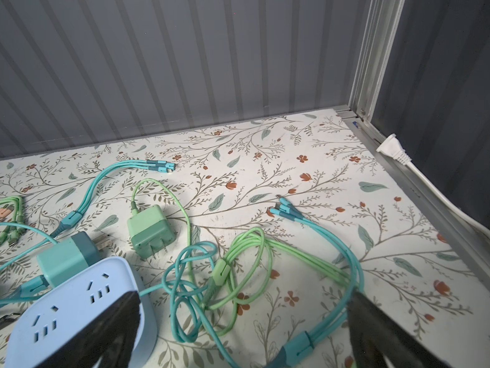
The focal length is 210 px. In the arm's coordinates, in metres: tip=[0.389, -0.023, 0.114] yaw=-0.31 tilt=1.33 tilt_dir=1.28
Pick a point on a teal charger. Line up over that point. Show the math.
Teal charger: pixel (71, 255)
Going straight down, the gripper lands at: (255, 362)
Gap right in the image ≈ -0.184 m
Gap up in the image ≈ 0.082 m
Image right, in the arm's axes = (cos(yaw), sin(yaw)) = (cos(-0.31), sin(-0.31)) = (0.952, -0.305)
Image up, in the arm's axes = (-sin(yaw), cos(yaw)) = (0.305, 0.952)
Move = gap right · image right + gap up · image up = -0.184 · (0.952, -0.305) + 0.082 · (0.305, 0.952) = (-0.150, 0.134) m
Goal = tip + move = (0.389, -0.023) + (-0.150, 0.134) = (0.239, 0.111) m
Distance to move = √((-0.150)² + 0.134²) = 0.201 m
Lined up before the move (within 0.02 m)? 0.201 ≥ 0.02, so no
